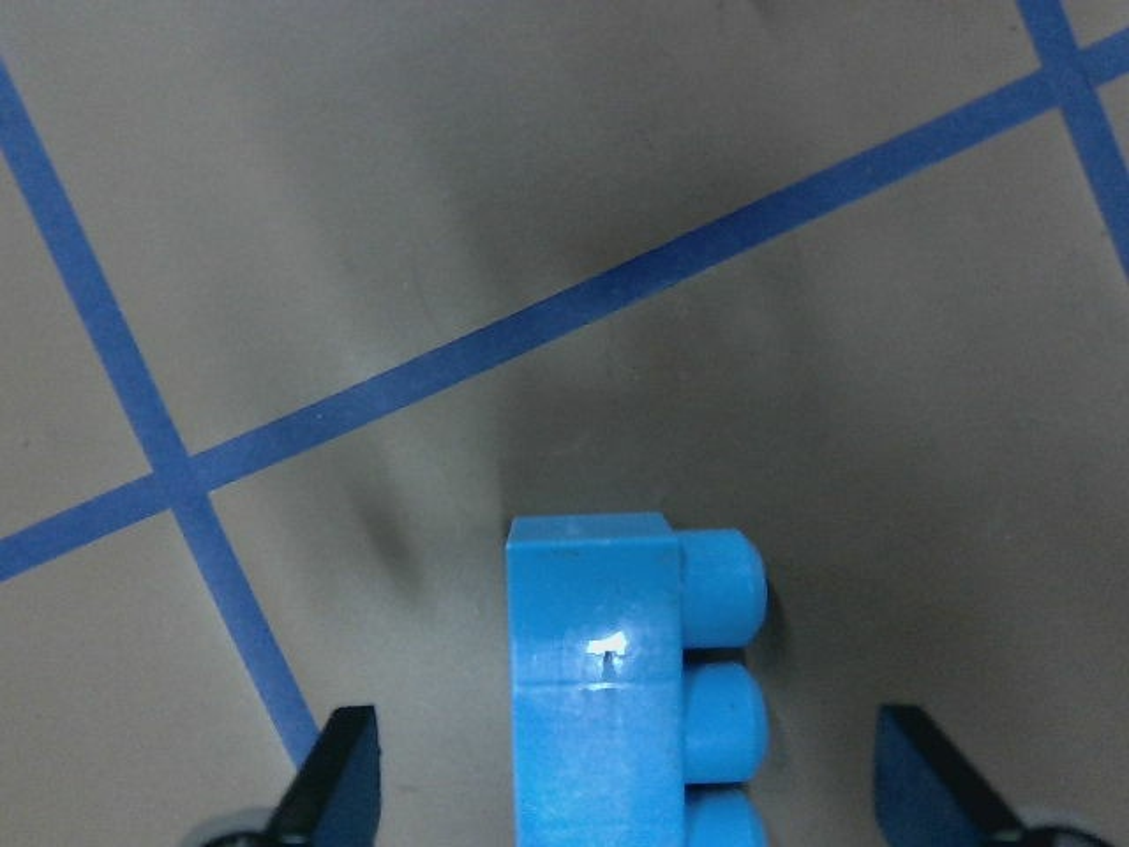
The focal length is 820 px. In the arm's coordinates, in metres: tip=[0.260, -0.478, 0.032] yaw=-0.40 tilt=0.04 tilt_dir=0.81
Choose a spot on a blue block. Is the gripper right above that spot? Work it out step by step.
Blue block: pixel (621, 727)
Where the gripper would land: (630, 710)
Gap right in the image ~ -0.002 m
Gap up in the image ~ -0.004 m
Image right, in the arm's axes = (cos(yaw), sin(yaw)) = (cos(-0.40), sin(-0.40)) = (0.921, -0.389)
Image up, in the arm's axes = (-sin(yaw), cos(yaw)) = (0.389, 0.921)
Move = gap right * image right + gap up * image up = -0.002 * (0.921, -0.389) + (-0.004) * (0.389, 0.921) = (-0.003, -0.003) m
New position = tip + move = (0.260, -0.478) + (-0.003, -0.003) = (0.257, -0.481) m
Distance to move = sqrt((-0.003)**2 + (-0.003)**2) = 0.004 m
Lined up (within 0.02 m)? 0.004 < 0.02, so yes
